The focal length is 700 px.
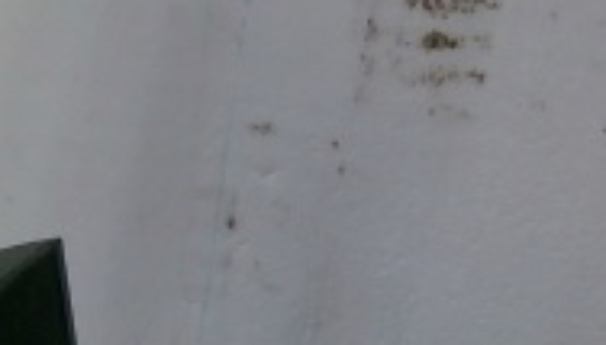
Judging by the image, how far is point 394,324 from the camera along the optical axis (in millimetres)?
223

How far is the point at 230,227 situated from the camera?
226 mm

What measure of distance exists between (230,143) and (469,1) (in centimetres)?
8.5

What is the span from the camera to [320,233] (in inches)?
8.80

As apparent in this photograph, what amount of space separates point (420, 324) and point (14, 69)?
0.497 ft

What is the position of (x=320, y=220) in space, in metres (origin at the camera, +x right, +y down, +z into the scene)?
(0.006, 0.016, 0.223)

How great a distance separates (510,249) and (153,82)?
12.4cm

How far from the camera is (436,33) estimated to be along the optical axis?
218 millimetres

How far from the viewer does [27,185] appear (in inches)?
9.06

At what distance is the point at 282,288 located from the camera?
0.225 m

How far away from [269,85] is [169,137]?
0.035 metres

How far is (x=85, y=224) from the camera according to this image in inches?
9.02

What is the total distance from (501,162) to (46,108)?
14.4cm

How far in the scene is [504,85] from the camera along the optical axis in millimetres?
217

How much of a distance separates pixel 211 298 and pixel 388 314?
0.190 feet

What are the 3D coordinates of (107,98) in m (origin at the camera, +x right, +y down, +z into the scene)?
(-0.061, -0.023, 0.227)

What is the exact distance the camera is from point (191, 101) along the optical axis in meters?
0.225

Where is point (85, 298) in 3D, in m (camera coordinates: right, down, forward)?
(-0.071, 0.041, 0.230)
